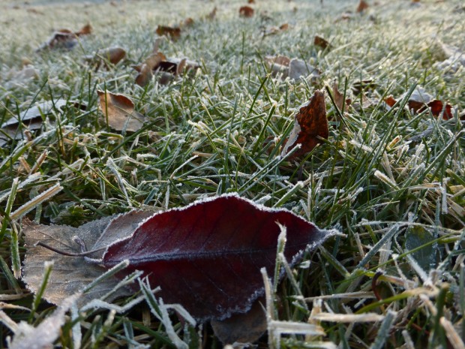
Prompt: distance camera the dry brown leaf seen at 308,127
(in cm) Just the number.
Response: 31.2

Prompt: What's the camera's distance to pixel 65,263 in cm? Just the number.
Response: 25.6

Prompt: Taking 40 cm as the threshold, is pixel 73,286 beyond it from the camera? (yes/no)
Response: no

